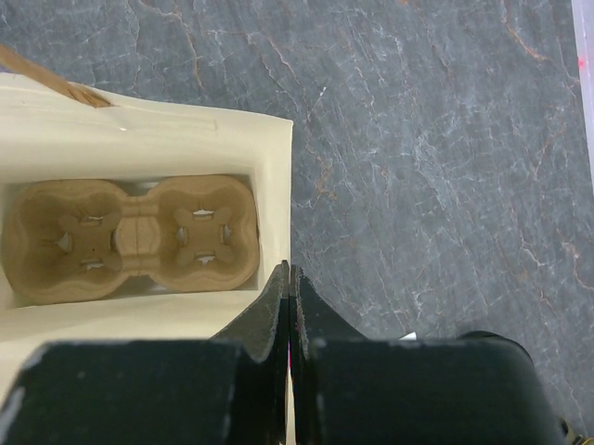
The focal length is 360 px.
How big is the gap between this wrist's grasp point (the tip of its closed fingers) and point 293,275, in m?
0.02

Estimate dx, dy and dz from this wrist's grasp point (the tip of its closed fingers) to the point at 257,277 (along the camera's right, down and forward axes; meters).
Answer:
(-0.033, 0.029, 0.183)

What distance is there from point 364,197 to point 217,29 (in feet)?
0.81

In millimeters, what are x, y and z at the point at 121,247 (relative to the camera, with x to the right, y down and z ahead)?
(-155, 21, 320)

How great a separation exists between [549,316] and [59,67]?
25.96 inches

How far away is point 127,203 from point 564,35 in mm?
603

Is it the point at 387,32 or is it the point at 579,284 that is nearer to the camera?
the point at 387,32

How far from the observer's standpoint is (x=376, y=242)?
431 millimetres

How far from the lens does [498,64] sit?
1.553 feet

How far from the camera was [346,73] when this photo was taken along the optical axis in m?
0.42

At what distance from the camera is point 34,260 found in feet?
1.01

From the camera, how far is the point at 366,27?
42.9 centimetres

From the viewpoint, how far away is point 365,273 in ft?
1.40

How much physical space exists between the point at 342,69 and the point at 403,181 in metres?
0.15

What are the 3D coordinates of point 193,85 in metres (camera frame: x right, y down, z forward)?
(-0.108, -0.146, 0.382)

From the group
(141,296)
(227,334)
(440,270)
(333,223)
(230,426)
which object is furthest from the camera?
(440,270)

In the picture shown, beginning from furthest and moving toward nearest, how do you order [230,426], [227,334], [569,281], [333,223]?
[569,281], [333,223], [227,334], [230,426]

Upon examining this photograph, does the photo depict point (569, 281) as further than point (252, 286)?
Yes

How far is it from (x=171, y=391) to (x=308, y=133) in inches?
15.69

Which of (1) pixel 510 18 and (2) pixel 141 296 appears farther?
(1) pixel 510 18

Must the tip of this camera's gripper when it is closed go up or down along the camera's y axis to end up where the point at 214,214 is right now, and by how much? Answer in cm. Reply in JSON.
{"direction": "up", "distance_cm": 2.9}

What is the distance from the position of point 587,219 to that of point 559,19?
0.28m

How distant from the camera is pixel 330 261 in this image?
41.7 centimetres

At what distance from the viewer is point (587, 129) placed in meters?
0.51

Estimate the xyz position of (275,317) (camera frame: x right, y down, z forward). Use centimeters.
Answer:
(-0.5, 2.4, 9.2)

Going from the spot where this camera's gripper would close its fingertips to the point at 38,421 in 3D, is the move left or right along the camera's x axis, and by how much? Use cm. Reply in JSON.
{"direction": "left", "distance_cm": 2.0}

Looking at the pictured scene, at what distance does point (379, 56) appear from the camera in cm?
43.3
